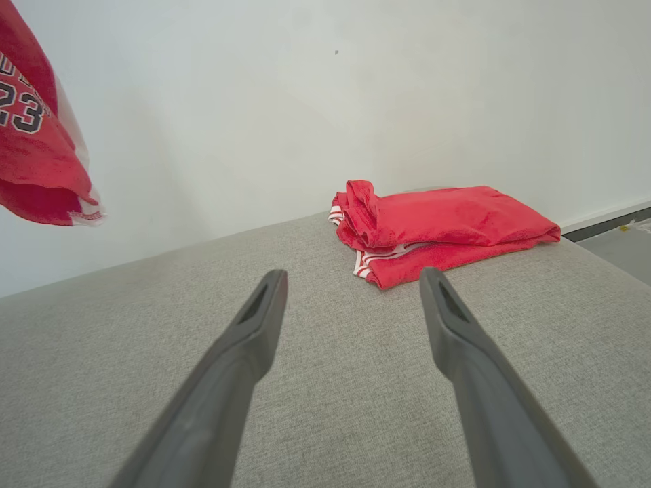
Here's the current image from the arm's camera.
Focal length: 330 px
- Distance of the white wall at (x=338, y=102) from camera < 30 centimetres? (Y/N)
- N.
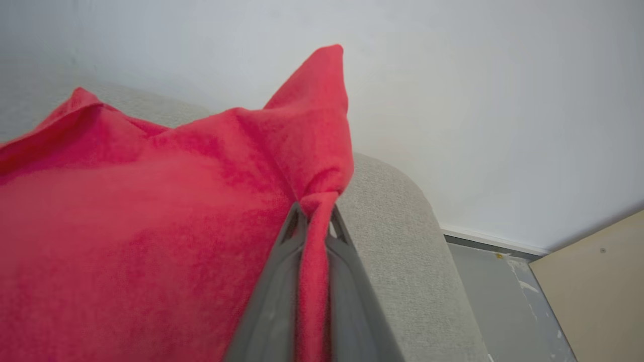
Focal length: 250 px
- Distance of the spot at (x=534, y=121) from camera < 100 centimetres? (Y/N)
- Y.
